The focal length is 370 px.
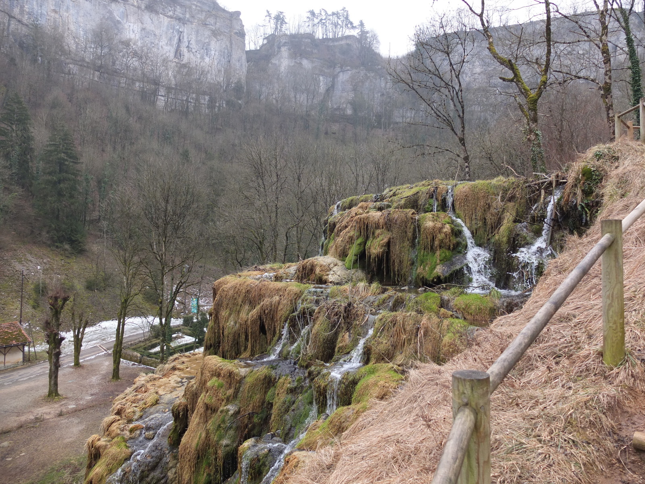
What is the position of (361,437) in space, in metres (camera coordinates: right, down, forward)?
(0.34, 1.70, 3.24)

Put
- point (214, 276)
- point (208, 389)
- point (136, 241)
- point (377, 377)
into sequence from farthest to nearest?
point (214, 276) > point (136, 241) > point (208, 389) > point (377, 377)

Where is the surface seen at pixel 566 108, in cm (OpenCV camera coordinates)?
(1069, -582, 1628)

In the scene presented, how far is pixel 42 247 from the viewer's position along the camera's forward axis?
98.2 feet

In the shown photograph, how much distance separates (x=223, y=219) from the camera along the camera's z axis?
85.4ft

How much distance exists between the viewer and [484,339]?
3986 millimetres

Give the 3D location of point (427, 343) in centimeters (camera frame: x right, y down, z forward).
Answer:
(145, 140, 513)

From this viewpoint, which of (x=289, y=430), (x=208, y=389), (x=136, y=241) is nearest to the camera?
(x=289, y=430)

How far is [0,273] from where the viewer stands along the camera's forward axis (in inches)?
1031

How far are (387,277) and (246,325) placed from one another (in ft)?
12.0

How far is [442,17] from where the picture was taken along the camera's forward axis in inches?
498

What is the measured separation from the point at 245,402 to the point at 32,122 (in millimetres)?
40665

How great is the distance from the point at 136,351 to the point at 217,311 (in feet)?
43.6

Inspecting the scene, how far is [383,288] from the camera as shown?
8.08 metres

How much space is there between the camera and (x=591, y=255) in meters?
2.08

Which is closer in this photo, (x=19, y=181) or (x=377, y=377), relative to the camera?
(x=377, y=377)

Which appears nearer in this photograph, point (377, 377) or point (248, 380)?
point (377, 377)

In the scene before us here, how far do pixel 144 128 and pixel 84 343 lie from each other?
1097 inches

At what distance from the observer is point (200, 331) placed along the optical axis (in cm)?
2062

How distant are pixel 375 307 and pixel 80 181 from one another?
1394 inches

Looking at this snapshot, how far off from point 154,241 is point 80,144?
25.2m

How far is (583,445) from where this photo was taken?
2.01m

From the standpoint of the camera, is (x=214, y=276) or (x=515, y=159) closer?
(x=515, y=159)
